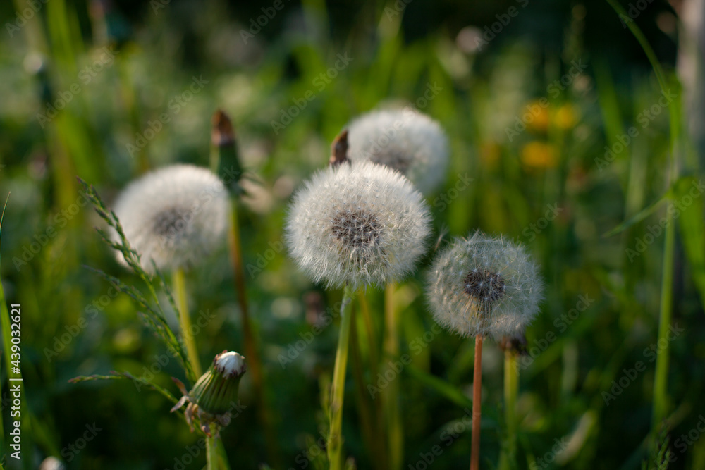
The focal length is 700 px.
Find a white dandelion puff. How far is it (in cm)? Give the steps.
Location: (358, 226)
Edges: (286, 232), (430, 219)
Size in the image = sqrt((430 - 286)^2 + (232 - 219)^2) = 145 px
True size: about 4.6 cm
Distance = focal length * true size / size in the image = 700 * 4.6 / 145 = 22.2 cm
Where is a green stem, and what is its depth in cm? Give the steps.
Location: (250, 339)
Edges: (233, 197), (276, 466)
Size in the image = sqrt((276 - 233)^2 + (466 - 197)^2) = 272 px
True size: about 11.1 cm
Distance = focal length * true size / size in the image = 700 * 11.1 / 272 = 28.6 cm
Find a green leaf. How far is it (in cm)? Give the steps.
Location: (639, 215)
Edges: (605, 237), (672, 193)
Size in the image = sqrt((672 - 605)^2 + (237 - 193)^2) = 80 px
True size: about 2.8 cm
Distance = focal length * true size / size in the image = 700 * 2.8 / 80 = 24.5 cm
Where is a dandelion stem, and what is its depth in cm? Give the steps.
Location: (249, 337)
Edges: (218, 109), (275, 464)
Size in the image = sqrt((275 - 218)^2 + (464 - 109)^2) = 360 px
True size: about 14.6 cm
Distance = focal length * true size / size in the image = 700 * 14.6 / 360 = 28.4 cm
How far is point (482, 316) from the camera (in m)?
0.21
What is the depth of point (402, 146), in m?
0.27
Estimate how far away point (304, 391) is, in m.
0.33
